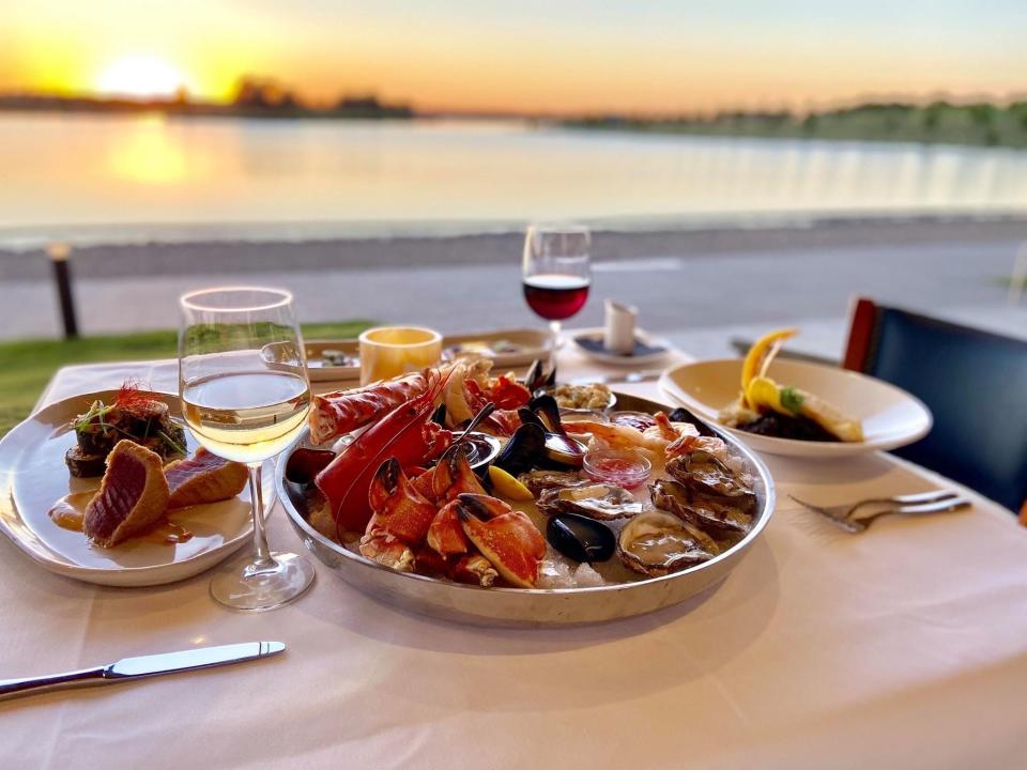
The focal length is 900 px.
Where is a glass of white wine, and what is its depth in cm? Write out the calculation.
Pixel: (246, 415)
Edges: (233, 290), (265, 607)
Size in the image = sqrt((265 - 233)**2 + (607 - 290)**2) = 319 px
Real size ~ 21.2 cm
Depth = focal length * real size / size in the image = 900 * 21.2 / 319 = 59.8 cm
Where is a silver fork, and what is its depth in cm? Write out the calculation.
Pixel: (893, 507)
Edges: (788, 496), (968, 501)
Size in the image = sqrt((968 - 788)**2 + (501 - 496)**2) = 180 px
Real size ~ 15.6 cm
Depth = focal length * real size / size in the image = 900 * 15.6 / 180 = 78.0 cm
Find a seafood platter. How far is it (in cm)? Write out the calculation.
Pixel: (520, 498)
Edges: (276, 477), (768, 516)
Size in the image = sqrt((768 - 276)**2 + (516 - 477)**2) = 494 px
Real size ~ 35.2 cm
Depth = focal length * real size / size in the image = 900 * 35.2 / 494 = 64.1 cm
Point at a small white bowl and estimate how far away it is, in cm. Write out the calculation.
Pixel: (821, 380)
Edges: (660, 382), (932, 422)
Size in the image = sqrt((932 - 660)**2 + (422 - 382)**2) = 275 px
Real size ~ 29.8 cm
Depth = focal length * real size / size in the image = 900 * 29.8 / 275 = 97.5 cm
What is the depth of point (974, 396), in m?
1.115
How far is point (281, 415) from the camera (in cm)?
59.0
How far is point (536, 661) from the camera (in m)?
0.571
